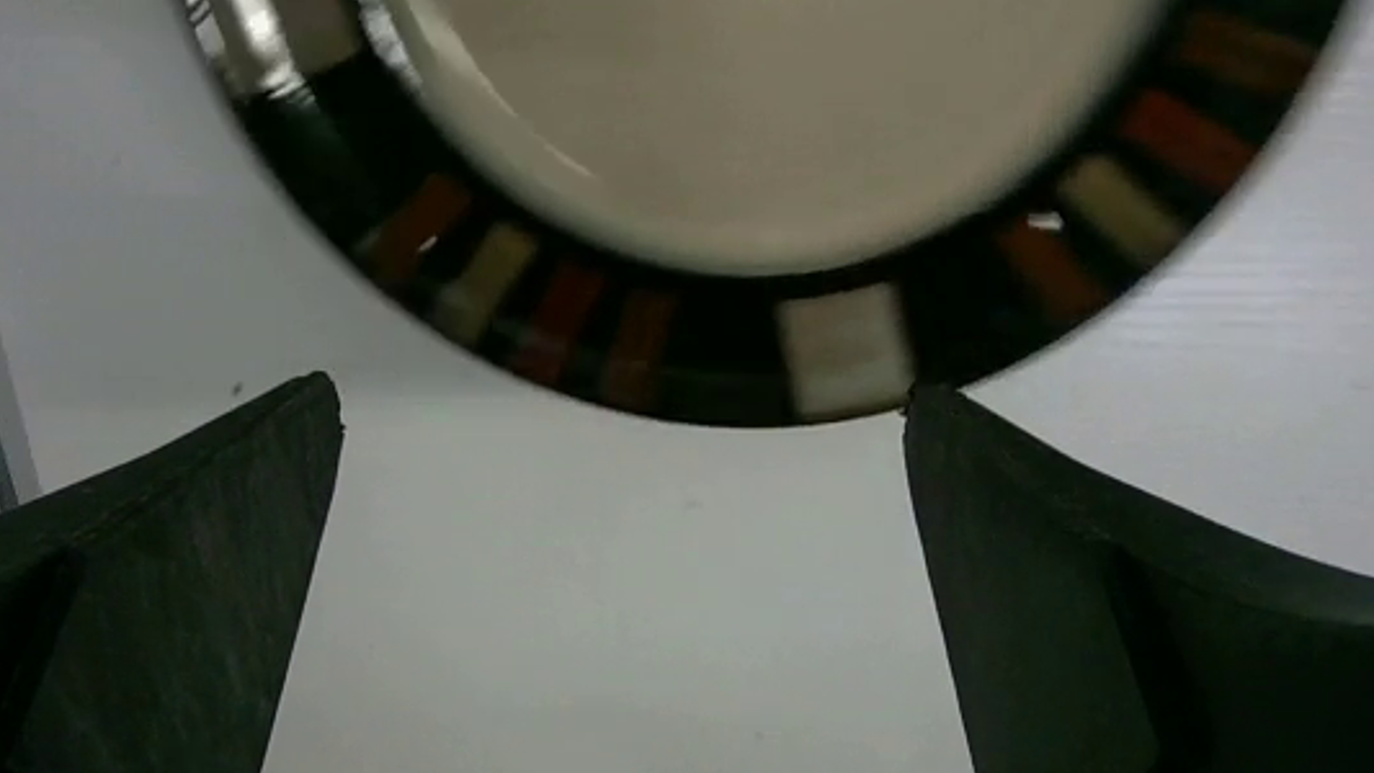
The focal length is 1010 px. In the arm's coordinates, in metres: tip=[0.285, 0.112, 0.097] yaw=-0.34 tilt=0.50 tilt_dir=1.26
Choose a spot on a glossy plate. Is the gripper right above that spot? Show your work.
Glossy plate: at (292, 1)
Going straight down, the gripper lands at: (639, 228)
Offset right in the image ≈ -0.067 m
Offset up in the image ≈ 0.051 m
Image right, in the arm's axes = (cos(yaw), sin(yaw)) = (cos(-0.34), sin(-0.34)) = (0.943, -0.333)
Image up, in the arm's axes = (-sin(yaw), cos(yaw)) = (0.333, 0.943)
Move = offset right · image right + offset up · image up = -0.067 · (0.943, -0.333) + 0.051 · (0.333, 0.943) = (-0.046, 0.070) m
Target = tip + move = (0.285, 0.112) + (-0.046, 0.070) = (0.239, 0.182) m
Length of the move = √((-0.046)² + 0.070²) = 0.084 m
Lined up (within 0.02 m)? 0.084 ≥ 0.02, so no
